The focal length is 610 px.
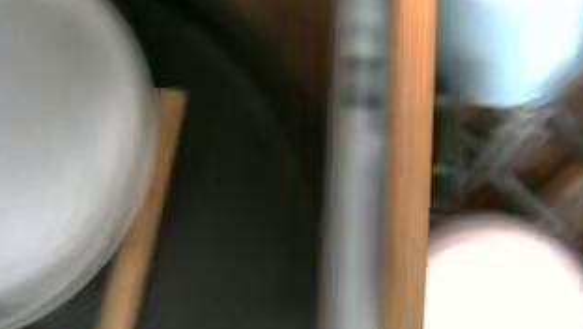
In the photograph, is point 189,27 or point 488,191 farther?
point 189,27

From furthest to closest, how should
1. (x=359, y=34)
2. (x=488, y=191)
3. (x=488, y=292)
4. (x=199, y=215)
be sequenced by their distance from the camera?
(x=199, y=215) → (x=488, y=191) → (x=359, y=34) → (x=488, y=292)

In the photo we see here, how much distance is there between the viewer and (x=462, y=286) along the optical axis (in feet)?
0.57

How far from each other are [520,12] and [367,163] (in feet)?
0.24

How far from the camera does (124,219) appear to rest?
0.941ft

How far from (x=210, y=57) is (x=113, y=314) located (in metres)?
0.13

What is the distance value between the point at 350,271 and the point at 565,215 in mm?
129

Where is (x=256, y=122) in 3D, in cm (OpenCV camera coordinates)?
(-1.5, -2.0, 30.0)

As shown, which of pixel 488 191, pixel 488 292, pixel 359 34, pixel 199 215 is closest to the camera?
pixel 488 292

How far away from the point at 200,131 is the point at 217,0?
0.205ft

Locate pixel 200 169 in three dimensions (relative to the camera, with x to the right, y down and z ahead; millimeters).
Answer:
(-42, 3, 302)

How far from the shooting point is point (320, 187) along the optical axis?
289 millimetres

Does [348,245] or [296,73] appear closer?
[348,245]

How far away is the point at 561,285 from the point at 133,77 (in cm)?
21.5

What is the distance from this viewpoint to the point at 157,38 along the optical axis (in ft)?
1.04

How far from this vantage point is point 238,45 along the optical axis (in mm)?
300

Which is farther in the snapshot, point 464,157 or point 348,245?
point 464,157

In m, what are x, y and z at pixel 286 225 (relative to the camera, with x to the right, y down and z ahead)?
(-0.001, 0.029, 0.289)

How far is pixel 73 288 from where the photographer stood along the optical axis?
28.9 cm

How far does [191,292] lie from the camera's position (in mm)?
292

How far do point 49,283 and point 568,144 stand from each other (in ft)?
0.81

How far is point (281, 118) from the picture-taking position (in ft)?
0.97

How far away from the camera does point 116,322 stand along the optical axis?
0.29m
